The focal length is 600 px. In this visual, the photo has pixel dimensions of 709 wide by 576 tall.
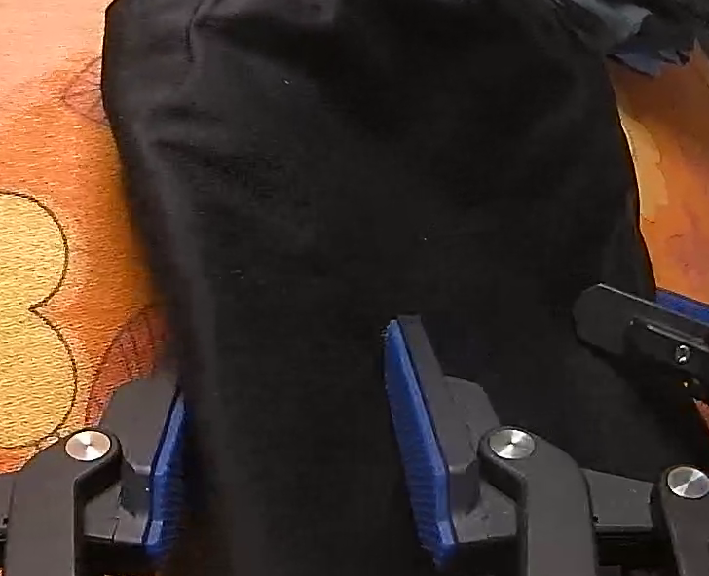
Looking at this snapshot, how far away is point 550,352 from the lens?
169mm

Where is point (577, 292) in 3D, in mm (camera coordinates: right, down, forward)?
(70, 3, 181)

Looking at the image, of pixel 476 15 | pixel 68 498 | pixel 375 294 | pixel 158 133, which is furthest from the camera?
pixel 476 15

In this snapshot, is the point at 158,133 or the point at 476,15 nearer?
the point at 158,133

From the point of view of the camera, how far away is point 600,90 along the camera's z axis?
199 mm

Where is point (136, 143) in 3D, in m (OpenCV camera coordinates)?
(-0.045, -0.029, 0.116)

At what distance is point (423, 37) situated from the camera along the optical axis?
0.505 feet

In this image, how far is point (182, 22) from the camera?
0.127 m

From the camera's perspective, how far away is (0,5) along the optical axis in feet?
0.435

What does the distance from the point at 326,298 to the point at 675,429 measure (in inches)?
5.26

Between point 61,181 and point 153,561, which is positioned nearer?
point 153,561

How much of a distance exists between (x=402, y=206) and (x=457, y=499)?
87mm

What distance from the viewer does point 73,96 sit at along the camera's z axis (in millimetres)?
137

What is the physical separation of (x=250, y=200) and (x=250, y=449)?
5.0cm

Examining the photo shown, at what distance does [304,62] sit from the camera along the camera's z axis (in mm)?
135

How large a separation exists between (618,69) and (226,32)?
1.045 ft

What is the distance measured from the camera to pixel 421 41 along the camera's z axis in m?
0.154

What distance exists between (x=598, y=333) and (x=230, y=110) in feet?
0.412

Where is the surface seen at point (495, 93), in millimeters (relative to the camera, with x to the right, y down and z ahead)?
(43, -57, 171)

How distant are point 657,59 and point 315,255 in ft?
1.215

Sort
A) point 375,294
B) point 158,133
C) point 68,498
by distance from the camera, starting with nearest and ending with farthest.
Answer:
point 68,498, point 158,133, point 375,294

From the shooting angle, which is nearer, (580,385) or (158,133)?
(158,133)

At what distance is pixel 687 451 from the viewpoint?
17.7cm
